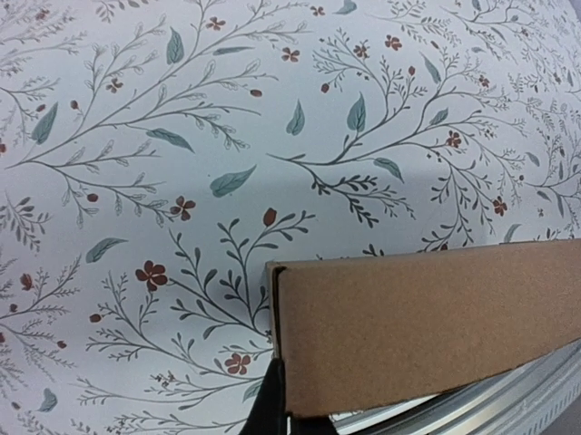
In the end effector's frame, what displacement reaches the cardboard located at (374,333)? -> Expressed in the hand's own frame, the displacement to the cardboard is 2.4 cm right, 2.2 cm up and 0.3 cm back.
